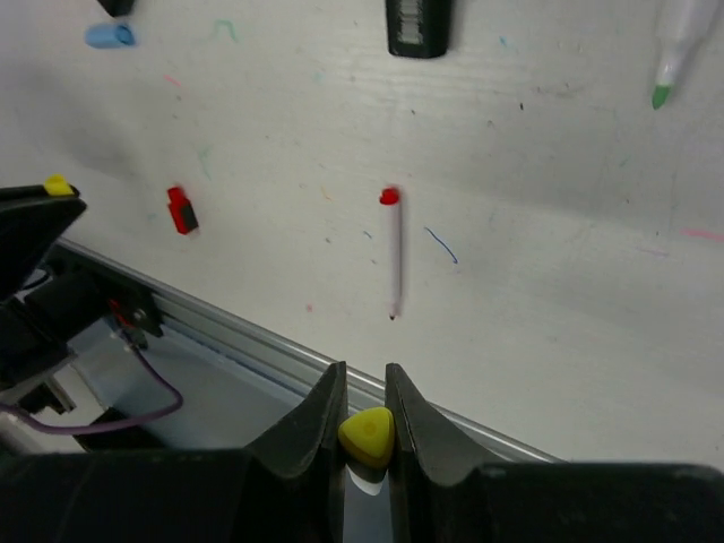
Say the depth of the point at (333,77).

About 20.2 cm

Is distance camera to the point at (205,292) smaller than 74 cm?

Yes

How far does the point at (205,292) sit from the point at (593,276)?

About 31.7 cm

Which is the more distant of the point at (104,327) and the point at (548,183)?

The point at (104,327)

Camera distance of the point at (462,325)?

About 25.1 cm

